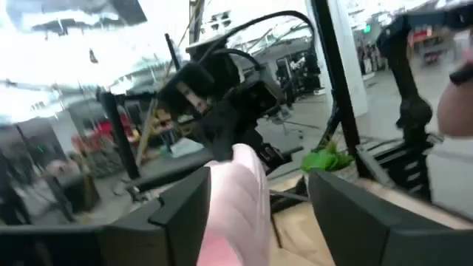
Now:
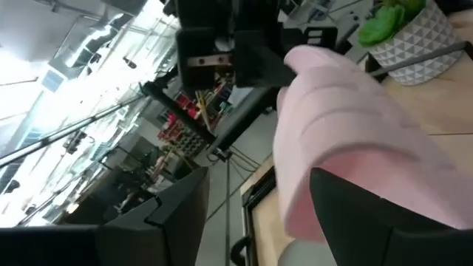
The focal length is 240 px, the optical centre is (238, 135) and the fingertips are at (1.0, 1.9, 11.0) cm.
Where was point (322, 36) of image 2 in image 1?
[272, 158]
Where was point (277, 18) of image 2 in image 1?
[257, 119]
